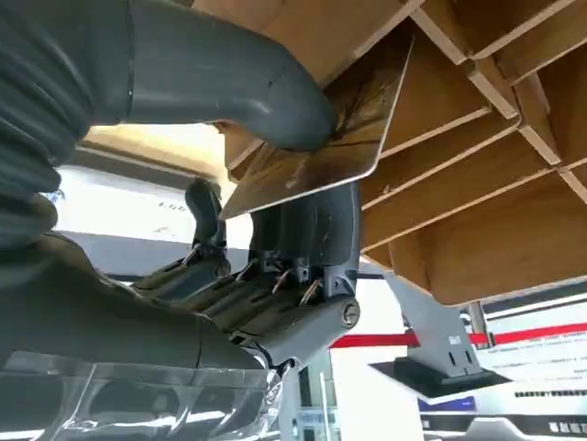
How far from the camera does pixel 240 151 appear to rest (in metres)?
0.165

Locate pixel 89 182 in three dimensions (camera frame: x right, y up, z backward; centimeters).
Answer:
(-13.7, 2.6, -28.0)

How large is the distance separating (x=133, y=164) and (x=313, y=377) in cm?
352.2

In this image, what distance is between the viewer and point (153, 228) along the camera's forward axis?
0.358 m

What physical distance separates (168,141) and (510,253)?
236 millimetres

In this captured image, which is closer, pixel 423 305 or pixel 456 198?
pixel 456 198

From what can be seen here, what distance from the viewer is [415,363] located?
4.655ft

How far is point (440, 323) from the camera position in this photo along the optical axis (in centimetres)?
140.2

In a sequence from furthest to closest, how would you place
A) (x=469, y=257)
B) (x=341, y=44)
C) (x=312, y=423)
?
(x=312, y=423) > (x=469, y=257) > (x=341, y=44)

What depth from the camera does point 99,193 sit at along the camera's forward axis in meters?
0.291

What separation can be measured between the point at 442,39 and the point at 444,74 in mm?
22

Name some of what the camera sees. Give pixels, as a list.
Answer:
- brownish card (346, 138)

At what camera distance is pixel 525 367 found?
5.885 metres

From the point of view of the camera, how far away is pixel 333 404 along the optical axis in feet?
10.363

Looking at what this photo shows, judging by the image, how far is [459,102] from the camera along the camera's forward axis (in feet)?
0.399

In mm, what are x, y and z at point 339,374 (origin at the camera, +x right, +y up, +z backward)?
(388, -1273, -3252)

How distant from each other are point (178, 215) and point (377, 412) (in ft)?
11.400

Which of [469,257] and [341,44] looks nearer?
[341,44]
